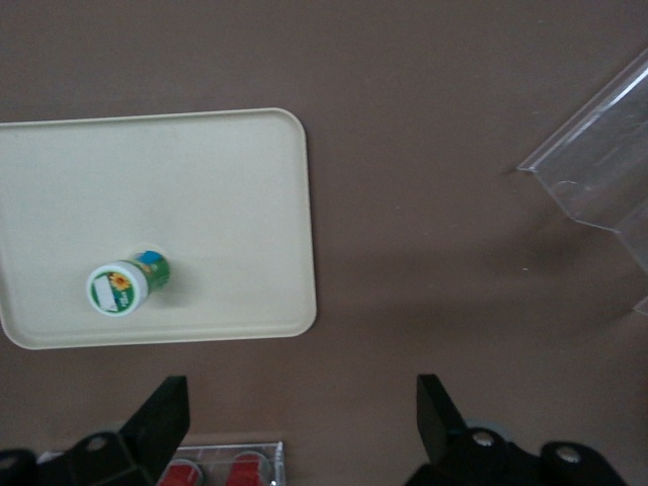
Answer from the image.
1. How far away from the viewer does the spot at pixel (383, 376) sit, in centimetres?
Maybe 50.0 cm.
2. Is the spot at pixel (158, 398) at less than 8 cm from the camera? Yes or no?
no
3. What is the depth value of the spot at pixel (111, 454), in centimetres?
9.2 cm, roughly.
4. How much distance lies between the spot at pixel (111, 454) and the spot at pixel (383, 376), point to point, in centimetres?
Looks like 44.3 cm.
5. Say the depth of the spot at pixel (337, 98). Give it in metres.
0.435 m or so.
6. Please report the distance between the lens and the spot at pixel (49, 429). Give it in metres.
Depth: 0.510 m.
